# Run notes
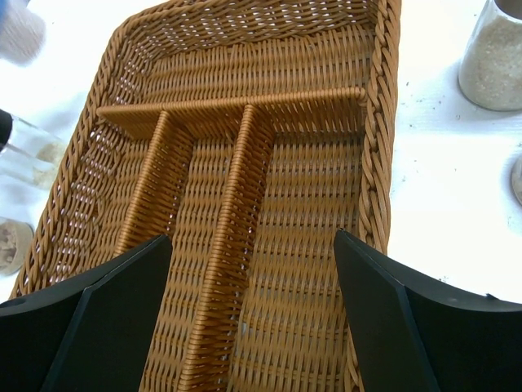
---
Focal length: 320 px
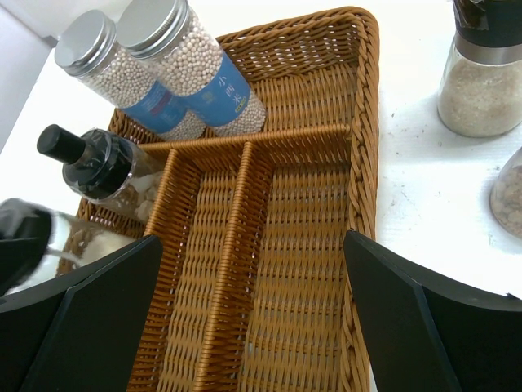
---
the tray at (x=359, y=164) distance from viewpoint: 0.222 metres
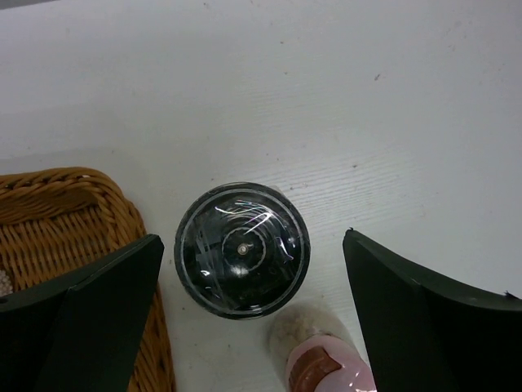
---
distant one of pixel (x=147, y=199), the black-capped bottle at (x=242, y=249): Pixel (x=147, y=199)
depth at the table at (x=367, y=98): 0.300 metres
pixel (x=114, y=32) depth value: 0.304 metres
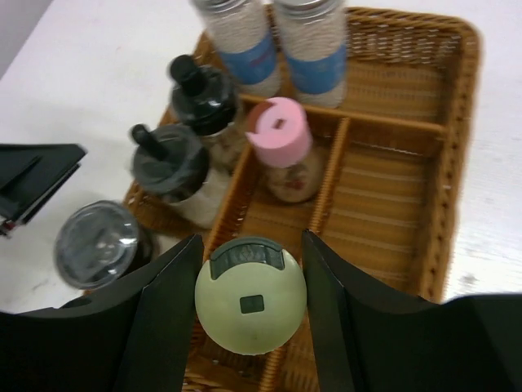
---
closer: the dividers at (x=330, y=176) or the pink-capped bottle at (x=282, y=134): The pink-capped bottle
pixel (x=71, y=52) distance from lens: 0.518 metres
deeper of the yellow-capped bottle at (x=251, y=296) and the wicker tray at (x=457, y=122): The wicker tray
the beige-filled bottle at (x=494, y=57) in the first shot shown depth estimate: 0.199 metres
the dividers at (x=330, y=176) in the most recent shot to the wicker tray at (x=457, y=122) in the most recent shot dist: 0.117 metres
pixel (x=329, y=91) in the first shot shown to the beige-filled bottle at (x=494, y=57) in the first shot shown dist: 0.103 metres
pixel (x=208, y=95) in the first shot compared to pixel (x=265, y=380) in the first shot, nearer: Pixel (x=265, y=380) in the first shot
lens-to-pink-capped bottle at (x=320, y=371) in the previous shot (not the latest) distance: 0.163 metres
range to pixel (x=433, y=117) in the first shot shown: 0.249 metres
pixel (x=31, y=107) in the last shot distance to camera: 0.493 metres
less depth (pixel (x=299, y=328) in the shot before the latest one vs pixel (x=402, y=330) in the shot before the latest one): Pixel (x=402, y=330) in the shot before the latest one
